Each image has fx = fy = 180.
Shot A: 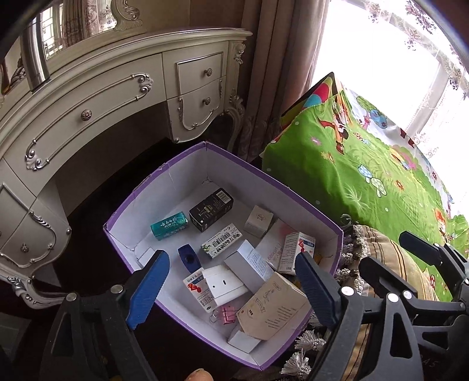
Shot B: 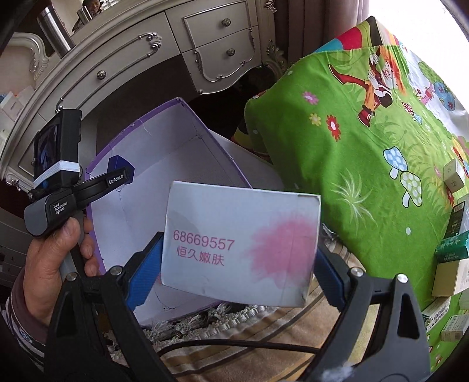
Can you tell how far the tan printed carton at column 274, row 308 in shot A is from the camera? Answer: 21 centimeters
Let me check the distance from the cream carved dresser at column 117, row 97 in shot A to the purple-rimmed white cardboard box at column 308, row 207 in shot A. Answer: 47 centimeters
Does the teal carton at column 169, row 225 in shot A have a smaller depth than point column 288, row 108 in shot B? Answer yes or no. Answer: No
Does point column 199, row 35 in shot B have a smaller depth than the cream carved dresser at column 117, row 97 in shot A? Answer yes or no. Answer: No
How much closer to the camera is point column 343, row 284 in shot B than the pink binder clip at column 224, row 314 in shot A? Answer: 20 centimeters
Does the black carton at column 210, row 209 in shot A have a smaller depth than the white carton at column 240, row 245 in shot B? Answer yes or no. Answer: No
